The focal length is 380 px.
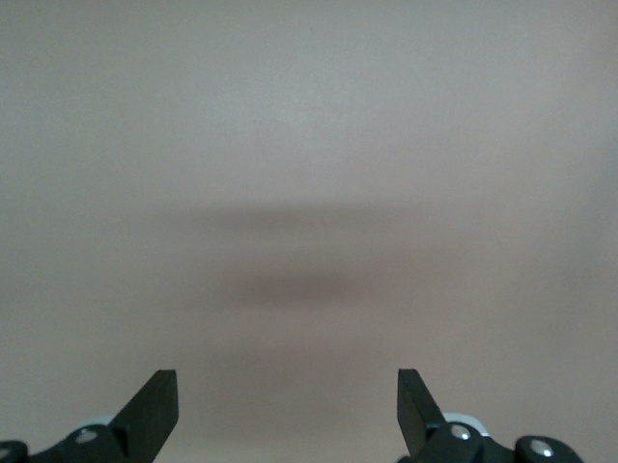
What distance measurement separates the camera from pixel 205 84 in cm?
41.1

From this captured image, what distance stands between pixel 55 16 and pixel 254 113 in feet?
0.753

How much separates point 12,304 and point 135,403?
470 millimetres

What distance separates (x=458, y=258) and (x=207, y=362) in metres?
0.350

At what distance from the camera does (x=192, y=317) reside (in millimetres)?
476

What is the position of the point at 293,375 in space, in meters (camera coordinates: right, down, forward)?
(-0.025, 0.187, 0.499)

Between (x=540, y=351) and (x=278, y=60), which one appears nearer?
(x=278, y=60)

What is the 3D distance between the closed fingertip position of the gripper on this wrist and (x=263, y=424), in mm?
407

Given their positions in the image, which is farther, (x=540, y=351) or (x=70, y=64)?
(x=540, y=351)

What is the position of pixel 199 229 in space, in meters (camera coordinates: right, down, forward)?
(-0.135, -0.008, 0.448)

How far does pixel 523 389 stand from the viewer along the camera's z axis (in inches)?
20.28

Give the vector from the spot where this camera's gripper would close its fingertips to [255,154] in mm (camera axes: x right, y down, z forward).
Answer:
(-55, -155, 265)

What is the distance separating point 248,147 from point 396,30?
0.206 m

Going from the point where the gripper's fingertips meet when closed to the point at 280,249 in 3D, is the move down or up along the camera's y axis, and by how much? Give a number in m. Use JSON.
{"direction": "up", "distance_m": 0.046}

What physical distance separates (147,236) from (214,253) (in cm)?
8.3

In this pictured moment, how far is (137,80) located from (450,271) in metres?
0.430

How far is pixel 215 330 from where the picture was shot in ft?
1.580

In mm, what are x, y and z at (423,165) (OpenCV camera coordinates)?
(130, -82, 437)

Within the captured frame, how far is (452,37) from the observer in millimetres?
407

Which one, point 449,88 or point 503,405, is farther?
point 503,405

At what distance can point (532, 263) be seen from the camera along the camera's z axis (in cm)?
47.8

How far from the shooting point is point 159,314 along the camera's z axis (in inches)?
18.66

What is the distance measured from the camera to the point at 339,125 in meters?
0.425

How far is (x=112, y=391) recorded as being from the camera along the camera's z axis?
0.497 metres

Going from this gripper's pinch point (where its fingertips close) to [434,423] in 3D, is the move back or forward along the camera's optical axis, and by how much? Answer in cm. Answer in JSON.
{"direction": "back", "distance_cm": 5.4}
